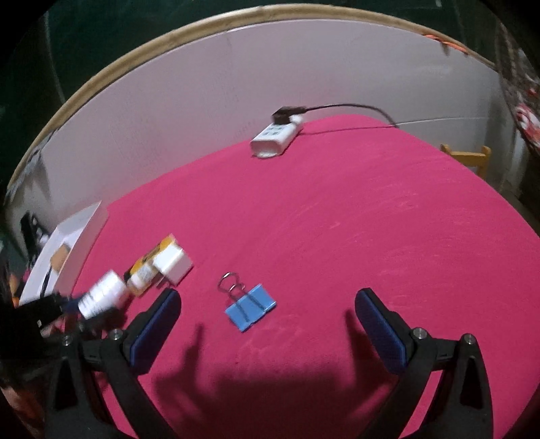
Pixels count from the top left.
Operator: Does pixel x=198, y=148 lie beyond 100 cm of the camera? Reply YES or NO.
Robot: NO
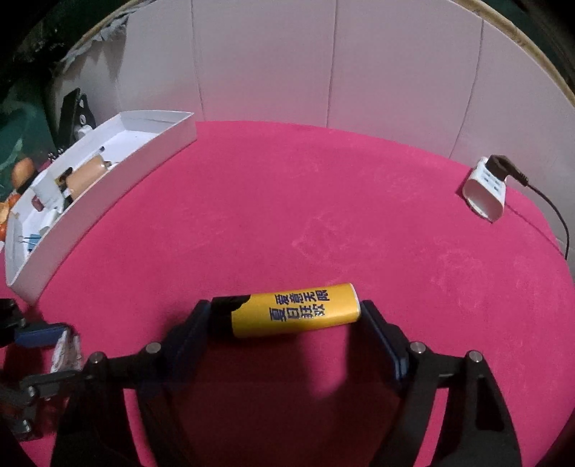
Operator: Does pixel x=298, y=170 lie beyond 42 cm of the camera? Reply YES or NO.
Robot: NO
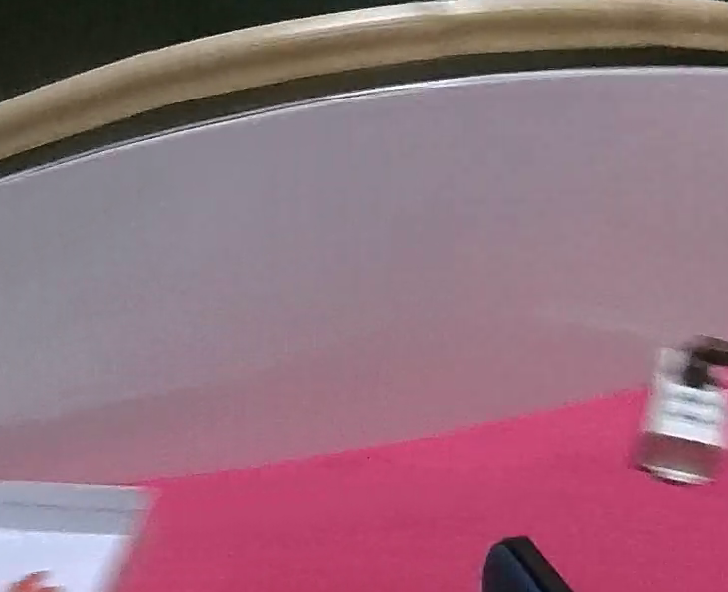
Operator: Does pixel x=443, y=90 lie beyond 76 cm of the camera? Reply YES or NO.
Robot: NO
